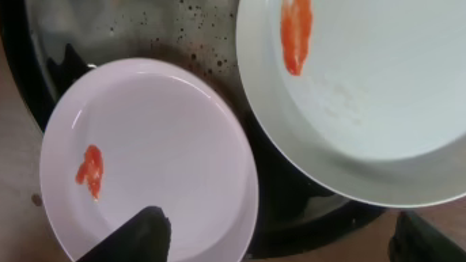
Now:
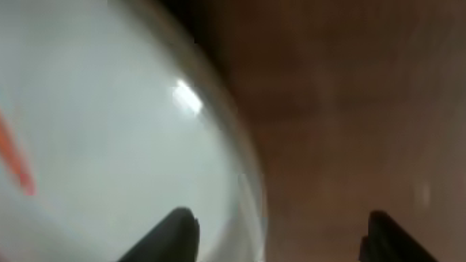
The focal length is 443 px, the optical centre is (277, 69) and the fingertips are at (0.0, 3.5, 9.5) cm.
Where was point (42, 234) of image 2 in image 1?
[287, 108]
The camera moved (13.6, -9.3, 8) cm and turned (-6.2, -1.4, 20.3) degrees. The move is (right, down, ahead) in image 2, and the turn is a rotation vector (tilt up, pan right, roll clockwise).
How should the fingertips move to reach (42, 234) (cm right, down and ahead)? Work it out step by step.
Same point in image 1: (287, 108)
Lens distortion: small
Without the rotation = (287, 108) rotated by (6.2, 1.4, -20.3) degrees = (302, 53)
Parallax in x = 302 - 42 = 260 px
Pixels from centre = 302 - 277 = 25 px
Depth = (focal length * move right - pixels from centre * move ahead) / parallax = (443 * 13.6 - 25 * 8) / 260 = (6024.8 - 200) / 260 = 5824.8 / 260 = 22.4 cm
Right of the camera: about -12.0 cm
Down from the camera: about 8.5 cm
Offset = (right, down, depth) - fingertips = (-12.0, 8.5, 22.4) - (0.0, 3.5, 9.5) = (-12.0, 5.0, 12.9) cm
Between the fingers? no
